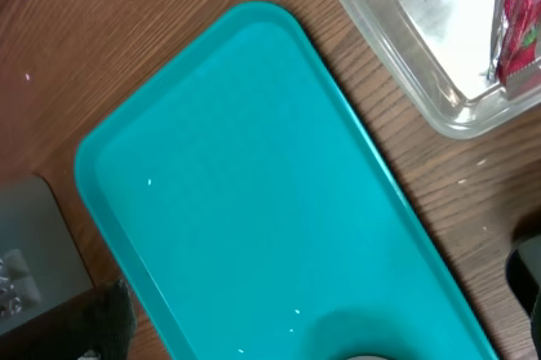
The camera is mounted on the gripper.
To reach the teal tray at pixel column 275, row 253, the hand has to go left.
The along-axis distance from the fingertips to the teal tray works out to 23.8cm.
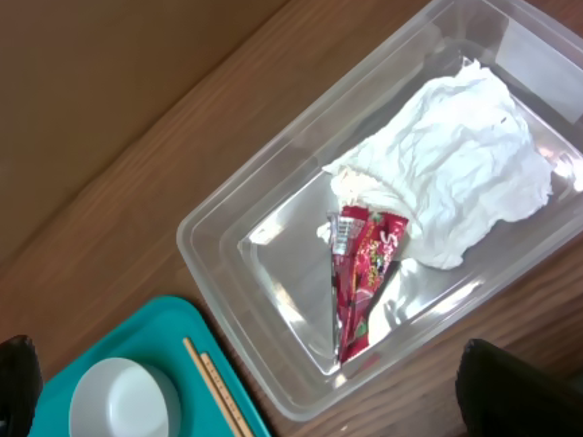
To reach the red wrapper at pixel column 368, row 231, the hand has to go right.
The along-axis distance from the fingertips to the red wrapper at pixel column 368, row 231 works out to 25.0cm.
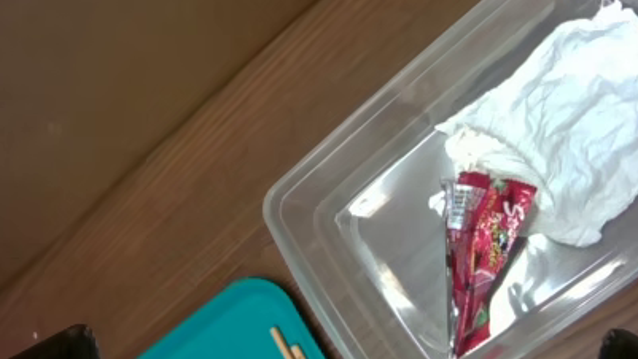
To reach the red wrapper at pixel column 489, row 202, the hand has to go right.
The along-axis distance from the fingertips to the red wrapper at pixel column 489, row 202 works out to 25.0cm.
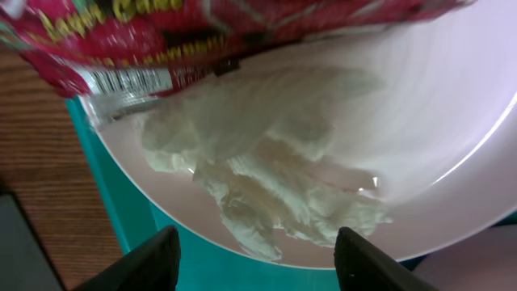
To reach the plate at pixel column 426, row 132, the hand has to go right.
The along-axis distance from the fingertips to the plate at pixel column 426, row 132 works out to 3.2cm.
